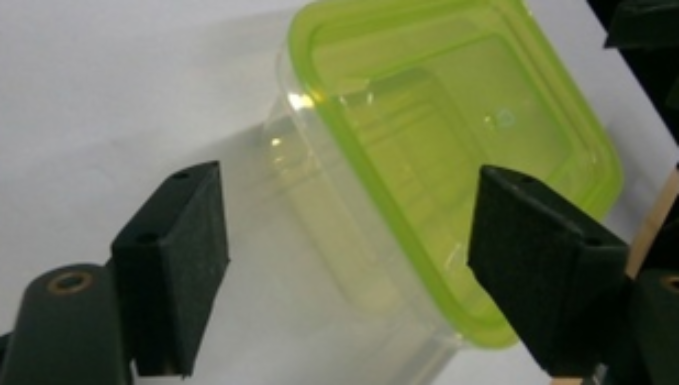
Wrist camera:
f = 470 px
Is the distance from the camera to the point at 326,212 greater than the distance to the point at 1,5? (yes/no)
yes
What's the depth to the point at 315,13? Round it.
14 cm
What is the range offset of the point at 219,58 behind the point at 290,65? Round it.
4 cm
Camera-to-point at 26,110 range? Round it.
12 cm
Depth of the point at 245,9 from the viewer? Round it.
19 cm
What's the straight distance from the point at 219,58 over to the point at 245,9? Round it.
3 cm
